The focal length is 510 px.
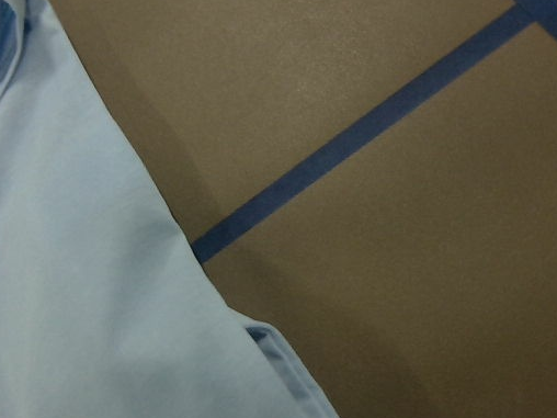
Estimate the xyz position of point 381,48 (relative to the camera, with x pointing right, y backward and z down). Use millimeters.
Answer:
(41, -206, -64)

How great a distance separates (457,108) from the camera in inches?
7.54

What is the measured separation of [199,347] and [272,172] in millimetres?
73

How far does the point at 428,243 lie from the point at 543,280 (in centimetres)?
3.9

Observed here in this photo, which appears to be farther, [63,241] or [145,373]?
[63,241]

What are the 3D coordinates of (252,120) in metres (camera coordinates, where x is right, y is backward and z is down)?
(-0.011, -0.212, -0.037)

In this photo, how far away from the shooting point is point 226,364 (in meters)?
0.182

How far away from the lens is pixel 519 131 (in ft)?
0.604

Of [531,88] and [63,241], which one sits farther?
[63,241]

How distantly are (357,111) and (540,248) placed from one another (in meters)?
0.082

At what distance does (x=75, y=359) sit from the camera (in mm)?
200

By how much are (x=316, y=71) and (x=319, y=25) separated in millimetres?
21

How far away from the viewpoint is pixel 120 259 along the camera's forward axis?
0.674 feet

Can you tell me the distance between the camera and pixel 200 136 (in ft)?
0.707

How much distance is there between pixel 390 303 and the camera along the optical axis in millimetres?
179

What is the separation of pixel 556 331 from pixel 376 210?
0.071 metres

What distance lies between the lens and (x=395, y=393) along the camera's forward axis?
17.2cm

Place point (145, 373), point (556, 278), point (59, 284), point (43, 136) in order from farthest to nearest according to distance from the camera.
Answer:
point (43, 136) > point (59, 284) > point (145, 373) > point (556, 278)

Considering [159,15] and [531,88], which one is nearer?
[531,88]

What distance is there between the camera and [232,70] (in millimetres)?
220

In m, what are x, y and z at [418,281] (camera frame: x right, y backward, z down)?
(0.049, -0.179, 0.026)

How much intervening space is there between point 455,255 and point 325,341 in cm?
5.5

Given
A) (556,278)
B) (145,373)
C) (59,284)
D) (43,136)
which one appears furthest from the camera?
(43,136)
